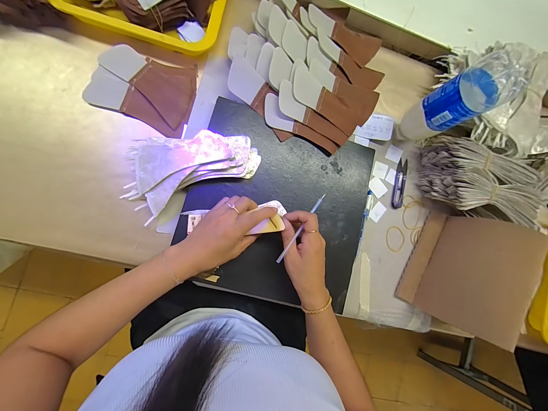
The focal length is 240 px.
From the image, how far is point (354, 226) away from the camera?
0.431 m

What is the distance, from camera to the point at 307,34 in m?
0.420

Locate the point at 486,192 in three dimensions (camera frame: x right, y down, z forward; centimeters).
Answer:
(36.0, -2.2, 40.9)

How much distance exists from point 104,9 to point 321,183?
0.467m

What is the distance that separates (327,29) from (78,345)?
0.621 m

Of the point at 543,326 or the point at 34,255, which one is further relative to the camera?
the point at 34,255

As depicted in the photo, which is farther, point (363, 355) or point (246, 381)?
point (363, 355)

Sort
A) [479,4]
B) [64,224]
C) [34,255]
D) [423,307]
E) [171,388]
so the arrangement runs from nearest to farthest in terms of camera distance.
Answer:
[171,388], [64,224], [423,307], [479,4], [34,255]

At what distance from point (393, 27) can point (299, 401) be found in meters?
0.620

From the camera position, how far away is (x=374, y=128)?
46.7 cm

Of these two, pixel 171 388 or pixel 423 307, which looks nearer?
pixel 171 388

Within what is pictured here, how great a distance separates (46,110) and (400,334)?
1.562 meters

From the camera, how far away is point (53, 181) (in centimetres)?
39.0

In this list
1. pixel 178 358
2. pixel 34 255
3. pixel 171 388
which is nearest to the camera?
pixel 171 388

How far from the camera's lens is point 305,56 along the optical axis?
16.37 inches

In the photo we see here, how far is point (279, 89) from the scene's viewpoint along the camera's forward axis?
0.403 metres

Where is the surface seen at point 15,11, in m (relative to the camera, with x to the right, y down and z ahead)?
(-0.387, -0.291, 0.362)

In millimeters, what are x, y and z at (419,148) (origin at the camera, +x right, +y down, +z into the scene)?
(294, -116, 488)

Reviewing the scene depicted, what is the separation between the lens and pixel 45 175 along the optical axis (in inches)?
15.29

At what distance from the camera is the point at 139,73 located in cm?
40.0

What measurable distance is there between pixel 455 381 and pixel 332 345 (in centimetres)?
136.3

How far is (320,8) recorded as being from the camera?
465mm

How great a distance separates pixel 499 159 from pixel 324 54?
35.4 centimetres
